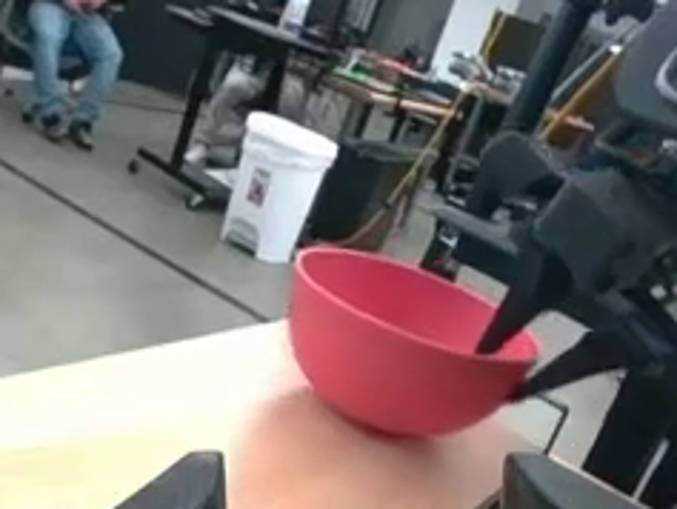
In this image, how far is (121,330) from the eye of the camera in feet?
9.677

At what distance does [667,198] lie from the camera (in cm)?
45.4

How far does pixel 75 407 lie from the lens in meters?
0.430

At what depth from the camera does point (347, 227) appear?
4.561 m

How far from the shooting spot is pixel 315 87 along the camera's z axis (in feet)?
15.335

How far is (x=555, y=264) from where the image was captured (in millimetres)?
496

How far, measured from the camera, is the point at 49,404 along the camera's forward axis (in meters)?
0.425

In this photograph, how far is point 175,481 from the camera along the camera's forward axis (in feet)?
0.310

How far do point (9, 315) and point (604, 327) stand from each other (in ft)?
8.392

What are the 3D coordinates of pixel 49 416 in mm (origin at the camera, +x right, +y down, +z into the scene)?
(-133, 74, 414)

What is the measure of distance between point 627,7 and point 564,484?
129.7cm

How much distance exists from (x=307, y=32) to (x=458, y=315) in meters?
4.177

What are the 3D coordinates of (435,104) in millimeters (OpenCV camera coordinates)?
(499, -775, 4972)

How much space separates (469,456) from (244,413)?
5.48 inches

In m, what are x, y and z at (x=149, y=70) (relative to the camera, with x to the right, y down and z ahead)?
(-1.085, -1.045, 5.336)

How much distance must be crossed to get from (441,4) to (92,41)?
1.859 m

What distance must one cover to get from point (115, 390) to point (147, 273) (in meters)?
3.148

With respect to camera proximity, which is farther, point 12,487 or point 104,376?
point 104,376

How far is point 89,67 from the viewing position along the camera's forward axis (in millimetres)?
4794

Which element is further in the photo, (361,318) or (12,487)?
(361,318)
